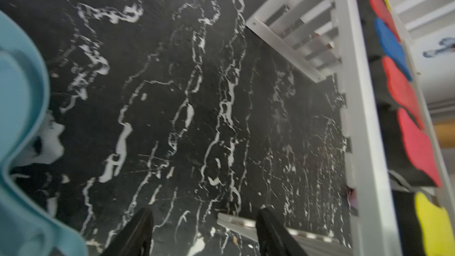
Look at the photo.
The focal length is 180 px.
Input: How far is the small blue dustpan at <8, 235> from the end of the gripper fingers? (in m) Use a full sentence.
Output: From the end effector fingertips to the small blue dustpan at <8, 235> it is 0.109 m.
